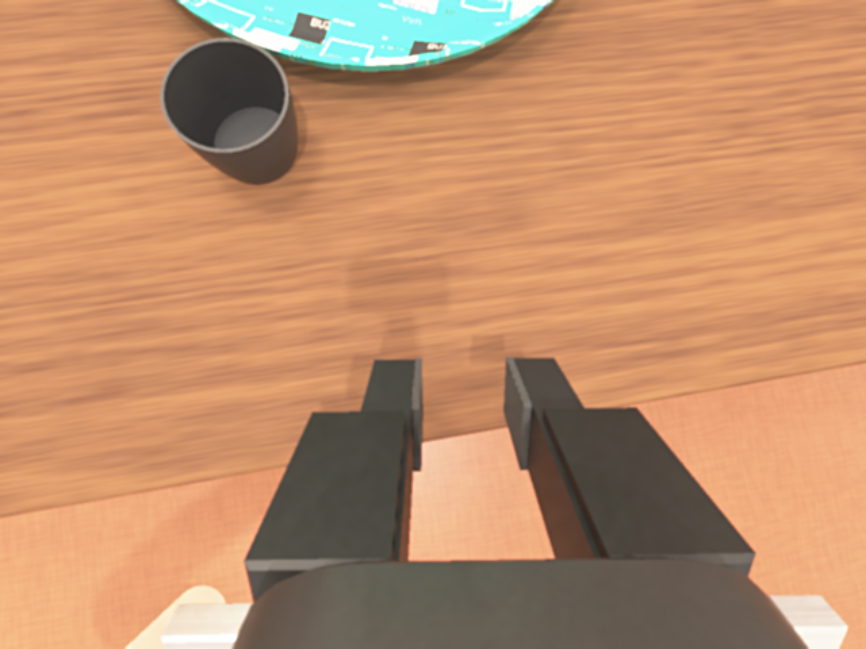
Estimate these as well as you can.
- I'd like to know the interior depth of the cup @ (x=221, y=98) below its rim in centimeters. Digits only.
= 3.9
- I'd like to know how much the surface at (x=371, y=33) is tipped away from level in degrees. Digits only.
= 0
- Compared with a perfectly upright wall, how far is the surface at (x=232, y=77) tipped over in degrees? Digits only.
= 7
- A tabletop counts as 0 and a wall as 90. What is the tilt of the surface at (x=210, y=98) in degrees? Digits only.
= 81
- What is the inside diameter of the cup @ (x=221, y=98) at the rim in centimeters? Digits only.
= 5.1
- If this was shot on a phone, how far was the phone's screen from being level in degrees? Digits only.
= 9
